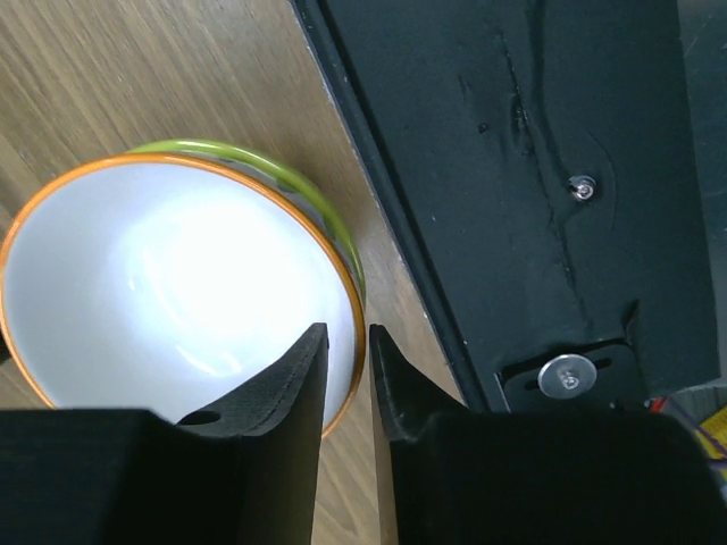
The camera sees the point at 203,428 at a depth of 6.7 cm.
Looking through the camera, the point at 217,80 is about 18.5 cm away.
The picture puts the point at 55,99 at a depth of 18.9 cm.
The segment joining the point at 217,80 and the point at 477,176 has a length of 11.9 cm.
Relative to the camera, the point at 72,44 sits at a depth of 18.0 cm.
